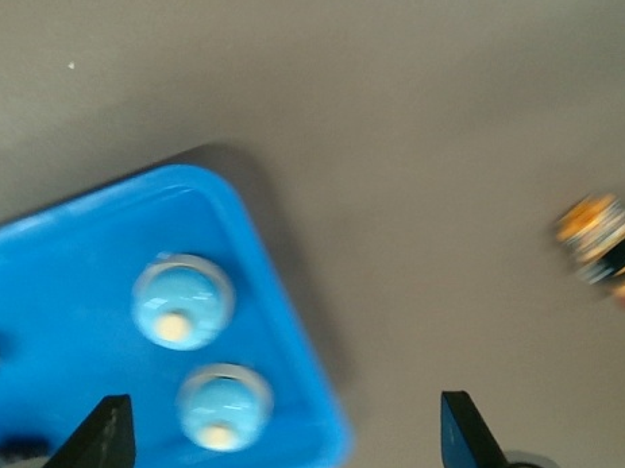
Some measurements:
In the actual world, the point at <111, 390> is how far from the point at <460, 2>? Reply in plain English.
Straight line: 37 cm.
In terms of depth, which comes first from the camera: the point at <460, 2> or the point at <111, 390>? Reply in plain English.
The point at <460, 2> is closer to the camera.
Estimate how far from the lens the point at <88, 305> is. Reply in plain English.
It's about 38 cm away.
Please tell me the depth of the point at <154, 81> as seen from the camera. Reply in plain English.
Depth: 32 cm.
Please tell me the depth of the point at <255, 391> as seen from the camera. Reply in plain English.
It's roughly 40 cm from the lens.
